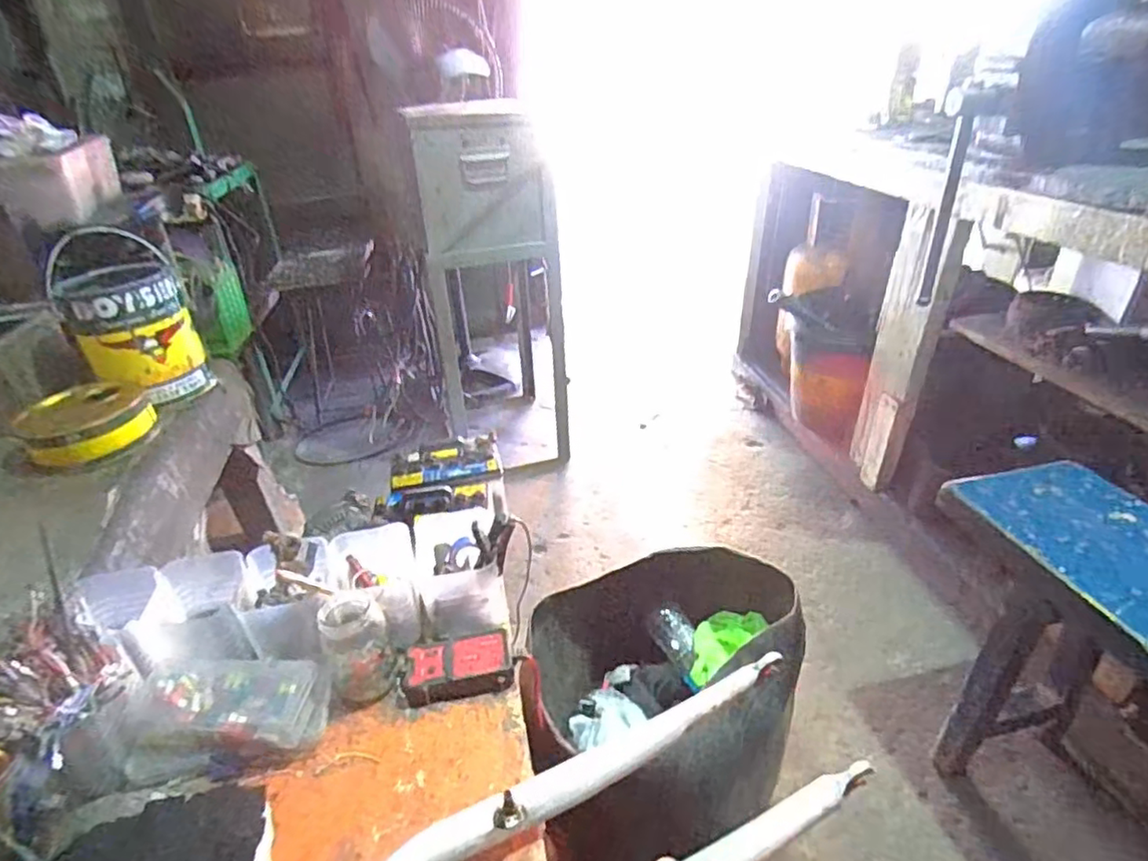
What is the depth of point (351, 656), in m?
0.601
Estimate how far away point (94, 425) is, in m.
0.910
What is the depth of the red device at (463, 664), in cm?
64.3
